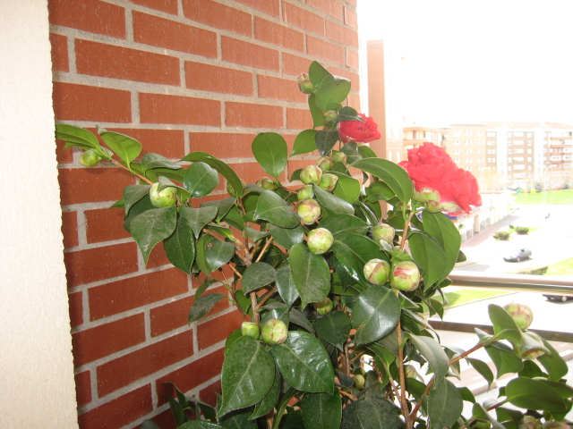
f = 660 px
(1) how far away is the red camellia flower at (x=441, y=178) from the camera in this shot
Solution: Close to 876 millimeters.
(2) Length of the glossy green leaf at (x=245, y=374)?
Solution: Around 87 millimeters, longest side.
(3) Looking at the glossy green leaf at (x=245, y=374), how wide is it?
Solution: Something like 61 millimeters.
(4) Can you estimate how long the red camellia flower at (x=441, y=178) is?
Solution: Around 119 millimeters, longest side.
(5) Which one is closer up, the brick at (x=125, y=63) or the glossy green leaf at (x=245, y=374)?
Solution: The glossy green leaf is nearer.
